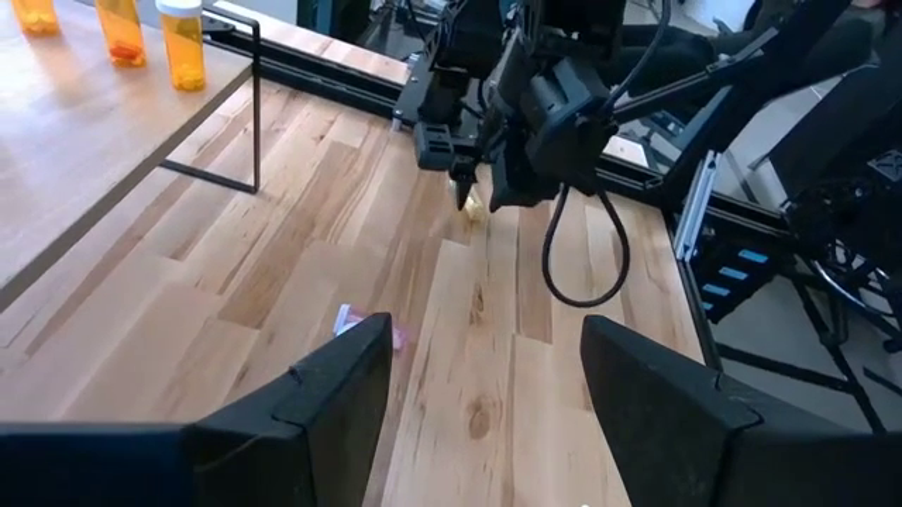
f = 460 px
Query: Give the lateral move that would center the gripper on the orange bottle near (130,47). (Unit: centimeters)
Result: 24.6 cm to the left
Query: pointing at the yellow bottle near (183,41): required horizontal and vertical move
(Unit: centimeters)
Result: 19.6 cm to the left; 8.9 cm up
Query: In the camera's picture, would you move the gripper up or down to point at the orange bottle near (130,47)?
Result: up
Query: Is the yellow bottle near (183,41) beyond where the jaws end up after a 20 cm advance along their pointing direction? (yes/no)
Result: yes
